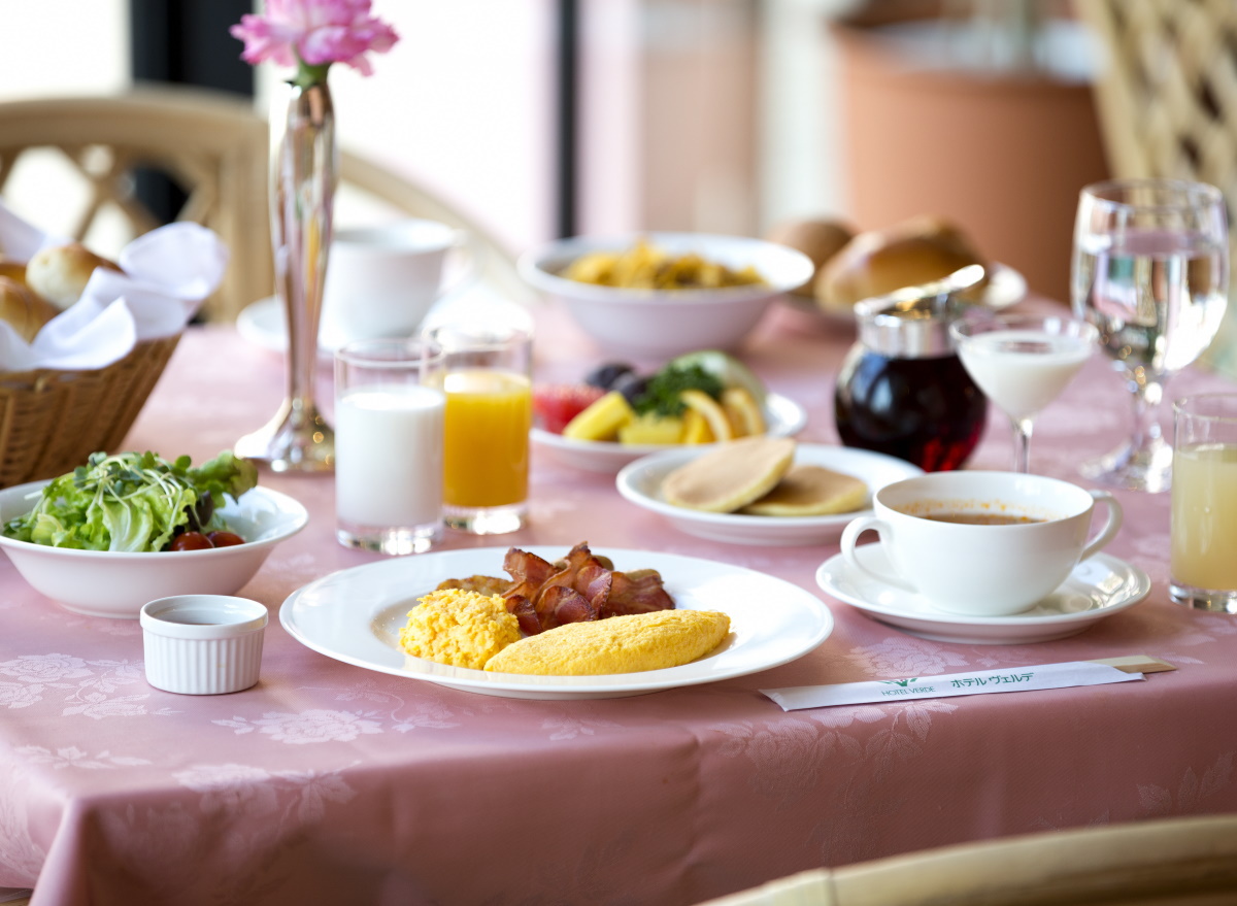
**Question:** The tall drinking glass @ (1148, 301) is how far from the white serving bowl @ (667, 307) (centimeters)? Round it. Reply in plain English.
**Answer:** Straight-line distance, the white serving bowl @ (667, 307) to the tall drinking glass @ (1148, 301): 35 centimeters.

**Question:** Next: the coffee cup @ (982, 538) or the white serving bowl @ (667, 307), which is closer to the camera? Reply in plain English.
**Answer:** When the coffee cup @ (982, 538) and the white serving bowl @ (667, 307) are compared by distance to the camera, the closer is the coffee cup.

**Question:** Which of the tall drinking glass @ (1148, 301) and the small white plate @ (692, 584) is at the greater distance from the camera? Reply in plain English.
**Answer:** Between the tall drinking glass @ (1148, 301) and the small white plate @ (692, 584), the greater distance from the camera belongs to the tall drinking glass.

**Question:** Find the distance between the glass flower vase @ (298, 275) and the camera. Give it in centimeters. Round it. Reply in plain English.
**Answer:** From the viewpoint of this photo, the glass flower vase @ (298, 275) is 125 centimeters away.

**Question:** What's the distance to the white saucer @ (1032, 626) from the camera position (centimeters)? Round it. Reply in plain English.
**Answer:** From the viewpoint of this photo, the white saucer @ (1032, 626) is 101 centimeters away.

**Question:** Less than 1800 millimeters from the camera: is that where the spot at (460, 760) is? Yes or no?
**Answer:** yes

